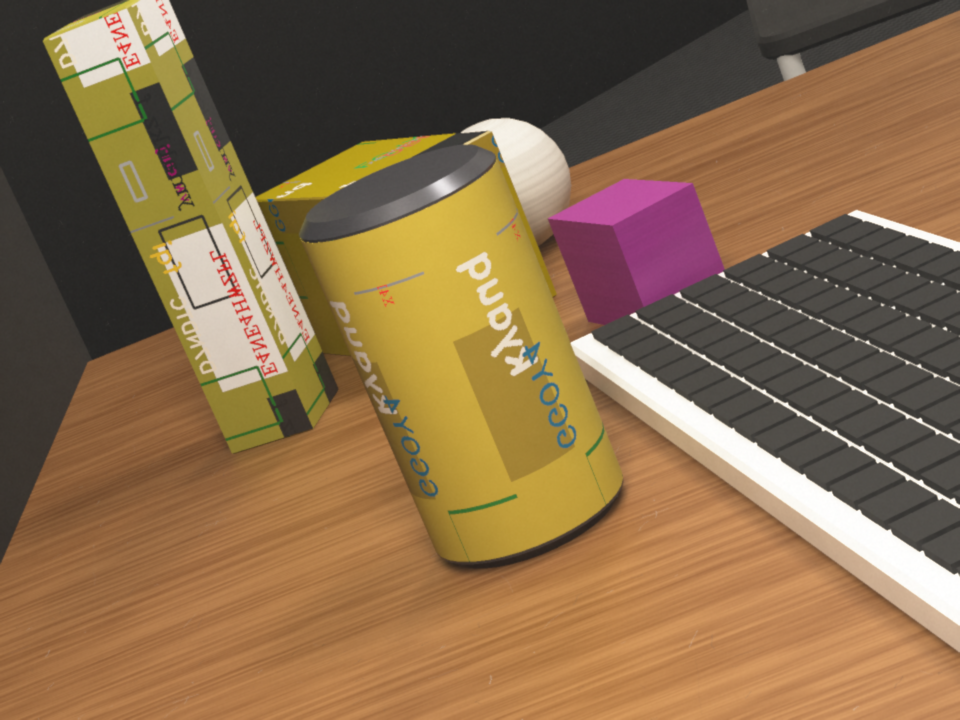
The segment joining pixel (x=923, y=710) and the can @ (x=464, y=356) has a length of 0.199 m.
Looking at the block @ (x=635, y=246) and pixel (x=783, y=655), what sits nearer the lens is pixel (x=783, y=655).
The distance between the lens and the can @ (x=464, y=356) is 0.615 m.
The vector from the block @ (x=635, y=246) to pixel (x=783, y=655) has a length of 0.300 m.
In this photo, of the box @ (x=194, y=220) and pixel (x=144, y=294), the more distant one is pixel (x=144, y=294).
In terms of distance to the camera, between pixel (x=614, y=87) and pixel (x=923, y=710) the larger belongs to pixel (x=614, y=87).
Between pixel (x=730, y=116) and pixel (x=244, y=313), the object deeper in the scene is pixel (x=730, y=116).
Along the camera's viewing axis, pixel (x=427, y=103) is 4.738 m out.
